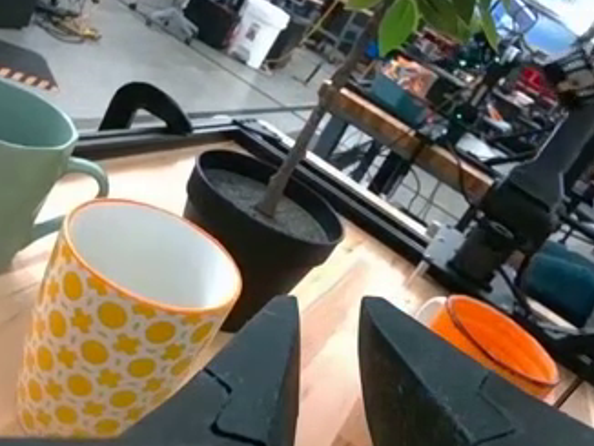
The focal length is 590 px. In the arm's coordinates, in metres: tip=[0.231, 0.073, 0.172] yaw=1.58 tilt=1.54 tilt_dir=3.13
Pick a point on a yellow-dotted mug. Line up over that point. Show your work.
Yellow-dotted mug: pixel (122, 317)
Spot straight below the gripper: below the picture
Gap right in the picture ≈ -0.035 m
Gap up in the picture ≈ 0.110 m
Picture right, in the arm's axes = (cos(yaw), sin(yaw)) = (cos(1.58), sin(1.58)) = (-0.009, 1.000)
Picture up, in the arm's axes = (-sin(yaw), cos(yaw)) = (-1.000, -0.009)
Move = gap right · picture right + gap up · picture up = -0.035 · (-0.009, 1.000) + 0.110 · (-1.000, -0.009) = (-0.110, -0.036) m
Goal = tip + move = (0.231, 0.073) + (-0.110, -0.036) = (0.121, 0.037) m
Length of the move = √((-0.110)² + (-0.036)²) = 0.116 m
Already lined up (within 0.02 m)? 0.116 ≥ 0.02, so no
